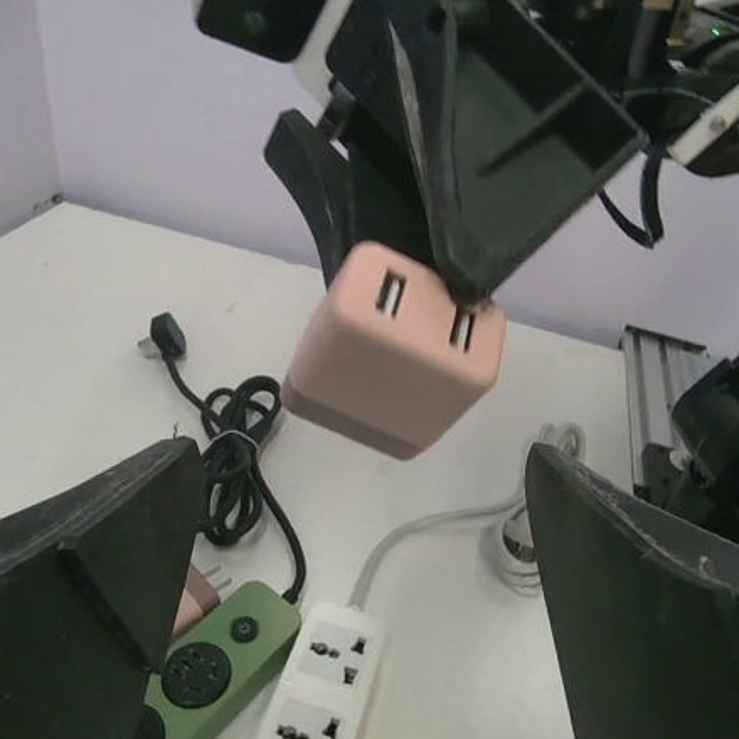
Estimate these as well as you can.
[request] Judging by the image, how wide do you think the pink plug at (396, 364) is? Roughly is fine.
[reply] 4 cm
[request] Tell which is farther away: the pink plug at (396, 364) or the white strip at (327, 677).
[reply] the white strip
